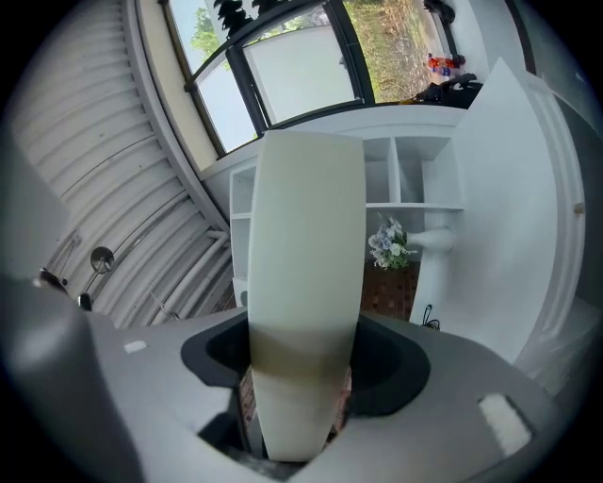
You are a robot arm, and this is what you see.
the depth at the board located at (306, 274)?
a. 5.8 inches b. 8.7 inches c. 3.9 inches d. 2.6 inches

d.

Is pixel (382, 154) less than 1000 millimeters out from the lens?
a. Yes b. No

a.

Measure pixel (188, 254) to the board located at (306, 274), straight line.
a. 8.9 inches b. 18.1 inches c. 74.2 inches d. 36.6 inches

c.

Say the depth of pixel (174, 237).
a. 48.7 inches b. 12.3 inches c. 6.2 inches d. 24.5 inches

a.

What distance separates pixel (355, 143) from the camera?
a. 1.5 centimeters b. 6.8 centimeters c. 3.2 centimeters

b.

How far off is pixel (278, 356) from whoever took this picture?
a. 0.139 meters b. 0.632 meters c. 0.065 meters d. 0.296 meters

c.

